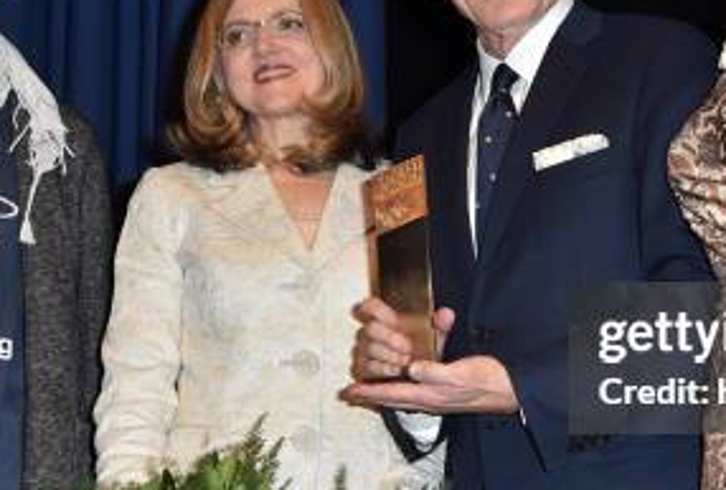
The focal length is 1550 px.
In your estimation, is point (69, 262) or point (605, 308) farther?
point (69, 262)

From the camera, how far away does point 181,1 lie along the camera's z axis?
3758mm

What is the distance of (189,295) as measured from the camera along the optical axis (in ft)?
7.90

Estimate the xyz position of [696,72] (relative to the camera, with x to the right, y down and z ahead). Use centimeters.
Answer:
(45, -23, 206)

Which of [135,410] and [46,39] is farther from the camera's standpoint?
[46,39]

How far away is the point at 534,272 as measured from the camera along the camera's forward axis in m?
1.98

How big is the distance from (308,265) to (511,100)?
0.43 meters

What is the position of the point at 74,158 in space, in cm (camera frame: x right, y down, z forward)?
(-48, -15, 263)

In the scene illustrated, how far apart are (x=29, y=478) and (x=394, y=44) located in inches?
67.4

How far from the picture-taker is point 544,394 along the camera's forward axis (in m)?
1.91

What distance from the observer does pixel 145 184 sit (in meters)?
2.51

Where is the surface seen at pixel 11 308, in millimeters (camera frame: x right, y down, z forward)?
(-557, 100, 2493)

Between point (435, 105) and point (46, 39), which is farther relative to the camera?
point (46, 39)

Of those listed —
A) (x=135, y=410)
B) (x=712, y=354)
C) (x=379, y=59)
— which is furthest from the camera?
(x=379, y=59)

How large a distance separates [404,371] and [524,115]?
409 mm

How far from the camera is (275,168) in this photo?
2.52 metres

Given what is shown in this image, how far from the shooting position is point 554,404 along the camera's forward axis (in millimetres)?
1905

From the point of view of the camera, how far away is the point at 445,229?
2.14 meters

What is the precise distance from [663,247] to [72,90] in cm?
212

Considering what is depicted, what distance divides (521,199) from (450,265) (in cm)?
15

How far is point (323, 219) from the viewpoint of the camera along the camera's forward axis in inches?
96.3

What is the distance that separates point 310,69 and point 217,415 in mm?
593

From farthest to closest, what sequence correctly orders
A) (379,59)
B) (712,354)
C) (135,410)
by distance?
(379,59), (135,410), (712,354)
